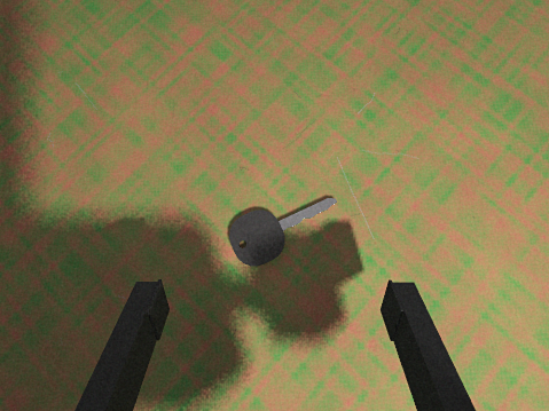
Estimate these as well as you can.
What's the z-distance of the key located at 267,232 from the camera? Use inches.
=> 6.4 inches
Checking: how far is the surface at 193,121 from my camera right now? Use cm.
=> 17.8 centimeters
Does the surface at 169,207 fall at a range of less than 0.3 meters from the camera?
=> yes
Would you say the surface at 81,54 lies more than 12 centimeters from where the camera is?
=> yes
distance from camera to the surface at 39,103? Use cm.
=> 18.3 centimeters
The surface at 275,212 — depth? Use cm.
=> 16.8 centimeters
